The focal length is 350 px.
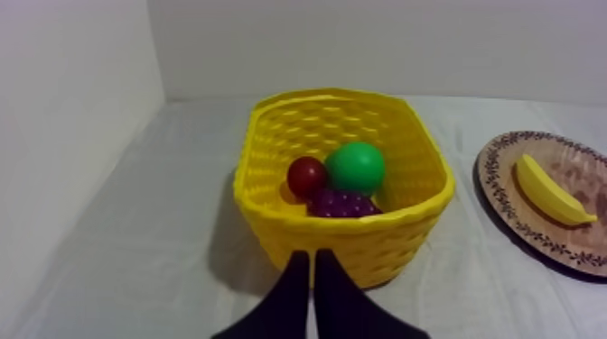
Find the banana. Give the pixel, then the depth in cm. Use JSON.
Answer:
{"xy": [551, 191], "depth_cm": 36.8}

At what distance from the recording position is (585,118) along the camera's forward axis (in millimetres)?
589

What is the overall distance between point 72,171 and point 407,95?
2.053 ft

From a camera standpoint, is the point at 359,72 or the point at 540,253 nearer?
the point at 540,253

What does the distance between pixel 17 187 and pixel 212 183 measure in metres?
0.27

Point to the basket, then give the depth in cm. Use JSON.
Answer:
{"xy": [361, 244], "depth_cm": 25.8}

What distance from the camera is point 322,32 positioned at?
2.098 ft

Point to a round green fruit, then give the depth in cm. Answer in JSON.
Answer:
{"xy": [355, 167], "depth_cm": 39.8}

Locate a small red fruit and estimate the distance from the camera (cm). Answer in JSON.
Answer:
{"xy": [307, 174], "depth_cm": 40.9}

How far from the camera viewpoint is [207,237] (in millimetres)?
394

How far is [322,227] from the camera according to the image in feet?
0.81

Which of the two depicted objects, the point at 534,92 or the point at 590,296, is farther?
the point at 534,92

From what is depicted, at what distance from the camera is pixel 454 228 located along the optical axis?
0.38m

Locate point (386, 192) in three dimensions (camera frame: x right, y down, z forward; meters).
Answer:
(0.098, 0.024, 0.406)

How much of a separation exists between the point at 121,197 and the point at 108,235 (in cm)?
8.1

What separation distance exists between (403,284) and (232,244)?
19.0 cm

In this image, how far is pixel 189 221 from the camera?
418mm

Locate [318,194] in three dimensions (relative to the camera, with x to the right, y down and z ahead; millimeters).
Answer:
(17, 24, 384)

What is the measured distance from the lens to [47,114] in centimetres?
36.0

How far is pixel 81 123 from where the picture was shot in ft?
1.44

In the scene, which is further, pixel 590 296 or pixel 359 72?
pixel 359 72
